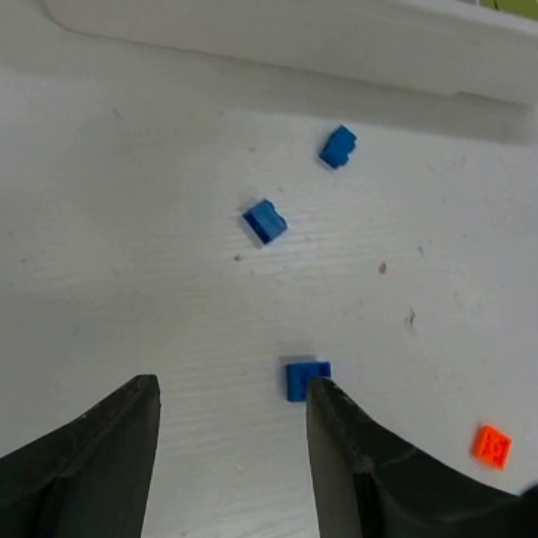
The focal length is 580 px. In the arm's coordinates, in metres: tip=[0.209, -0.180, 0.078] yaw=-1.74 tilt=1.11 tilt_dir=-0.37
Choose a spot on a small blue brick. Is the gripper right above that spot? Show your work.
Small blue brick: at (264, 220)
Where the gripper would land: (172, 403)
Gap right in the image ≈ 0.034 m
Gap up in the image ≈ 0.075 m
Image right, in the arm's axes = (cos(yaw), sin(yaw)) = (cos(-1.74), sin(-1.74)) = (-0.168, -0.986)
Image up, in the arm's axes = (-sin(yaw), cos(yaw)) = (0.986, -0.168)
Move = gap right · image right + gap up · image up = 0.034 · (-0.168, -0.986) + 0.075 · (0.986, -0.168) = (0.068, -0.046) m
New position = tip + move = (0.209, -0.180) + (0.068, -0.046) = (0.277, -0.226) m
Length of the move = √(0.068² + (-0.046)²) = 0.082 m
Lined up (within 0.02 m)? 0.082 ≥ 0.02, so no
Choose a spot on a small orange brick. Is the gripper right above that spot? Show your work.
Small orange brick: at (491, 449)
Where the gripper would land: (172, 403)
Gap right in the image ≈ 0.151 m
Gap up in the image ≈ -0.020 m
Image right, in the arm's axes = (cos(yaw), sin(yaw)) = (cos(-1.74), sin(-1.74)) = (-0.168, -0.986)
Image up, in the arm's axes = (-sin(yaw), cos(yaw)) = (0.986, -0.168)
Move = gap right · image right + gap up · image up = 0.151 · (-0.168, -0.986) + (-0.020) · (0.986, -0.168) = (-0.045, -0.146) m
New position = tip + move = (0.209, -0.180) + (-0.045, -0.146) = (0.164, -0.326) m
Length of the move = √((-0.045)² + (-0.146)²) = 0.153 m
Lined up (within 0.02 m)? 0.153 ≥ 0.02, so no
